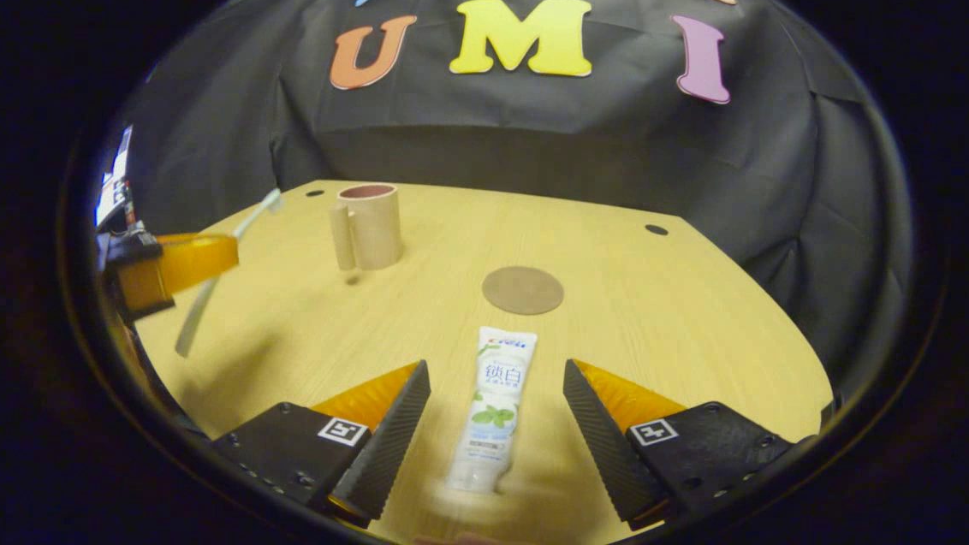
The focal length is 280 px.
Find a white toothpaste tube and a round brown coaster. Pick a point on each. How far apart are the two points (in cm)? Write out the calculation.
White toothpaste tube: at (492, 412), depth ~ 12.9 cm
Round brown coaster: at (523, 289), depth ~ 28.9 cm
Difference in the image plane ~ 6.1 cm
Depth difference = 28.9 - 12.9 = 16.0 cm
Straight-line distance = sqrt(difference in the image plane**2 + depth difference**2) = sqrt(6.1**2 + 16.0**2) = 17.1 cm
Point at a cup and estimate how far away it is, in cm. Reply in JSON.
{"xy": [371, 225], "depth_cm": 26.6}
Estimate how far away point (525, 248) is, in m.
0.38
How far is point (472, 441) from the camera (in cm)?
11.1
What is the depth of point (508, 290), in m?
0.29
